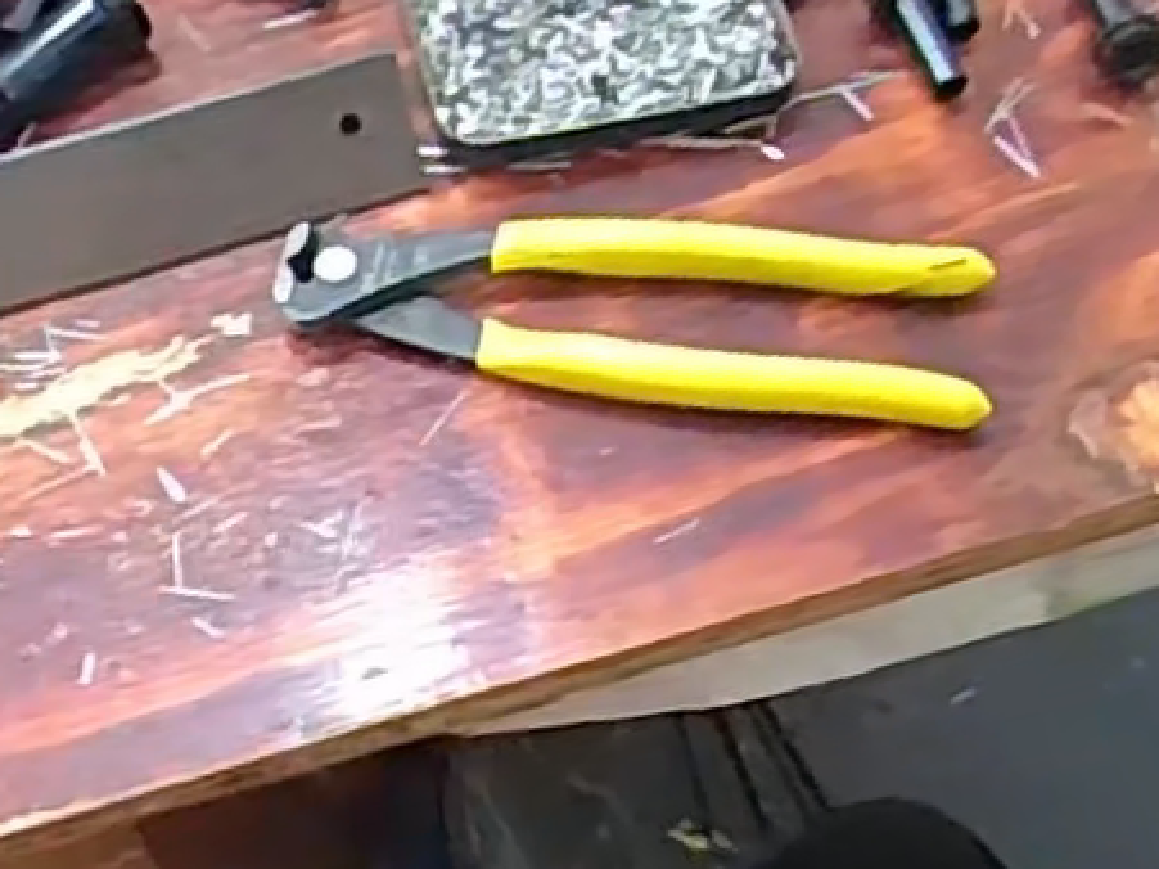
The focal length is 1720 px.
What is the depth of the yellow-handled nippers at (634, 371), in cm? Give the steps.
Opposite edges: (287, 236), (982, 291)
Physical size ≈ 16.5 cm
Size in pixels = √((982 − 287)² + (291 − 236)²) = 697 px
Distance from the camera = focal length × physical size / size in pixels = 1720 × 16.5 / 697 = 40.7 cm
